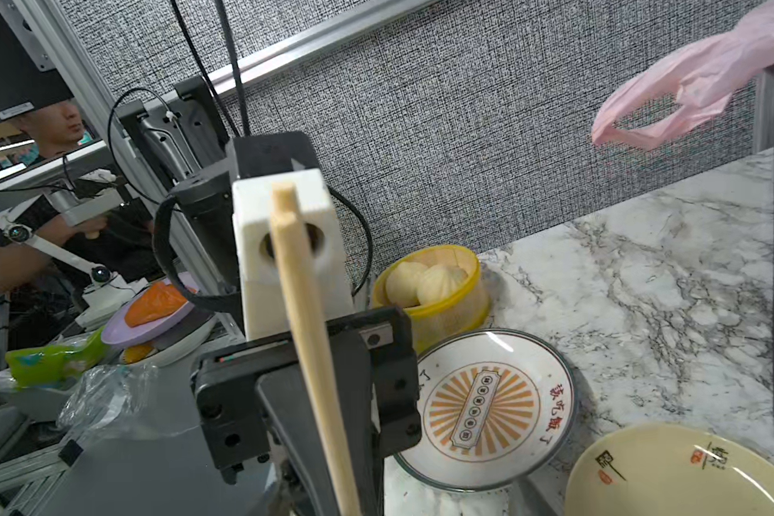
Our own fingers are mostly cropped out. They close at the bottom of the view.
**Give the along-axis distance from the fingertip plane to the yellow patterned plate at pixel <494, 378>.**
I'd say 29.4 cm.

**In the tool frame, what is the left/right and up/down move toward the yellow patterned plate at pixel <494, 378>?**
The gripper should go 10.5 cm right and 20.9 cm down.

